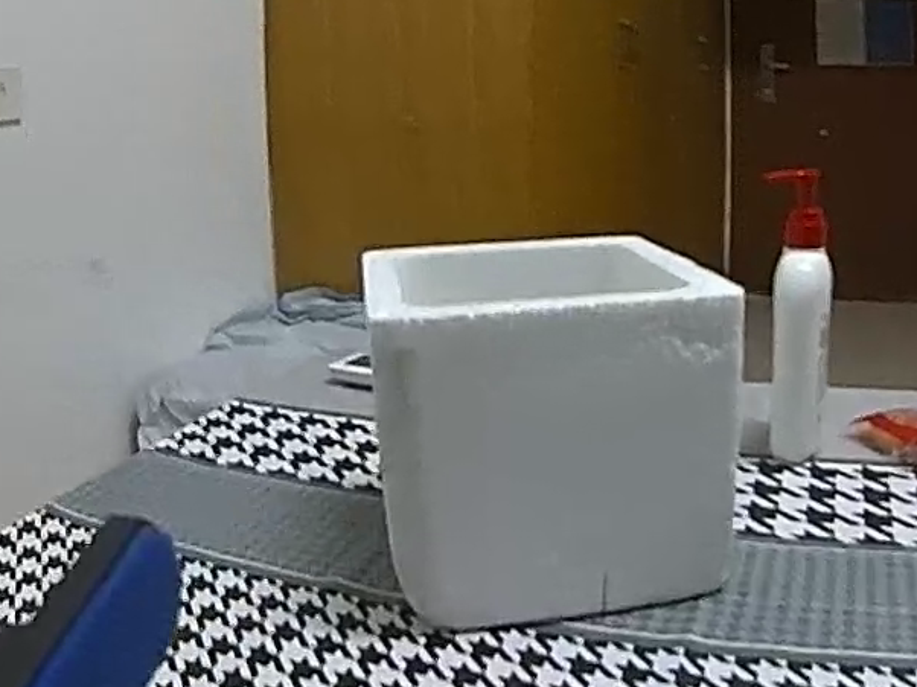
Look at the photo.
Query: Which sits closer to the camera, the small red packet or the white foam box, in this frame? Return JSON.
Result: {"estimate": "white foam box"}
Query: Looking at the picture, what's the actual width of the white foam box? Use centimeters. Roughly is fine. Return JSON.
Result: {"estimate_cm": 17}
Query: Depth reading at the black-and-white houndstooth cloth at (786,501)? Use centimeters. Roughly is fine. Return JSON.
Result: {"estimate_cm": 57}
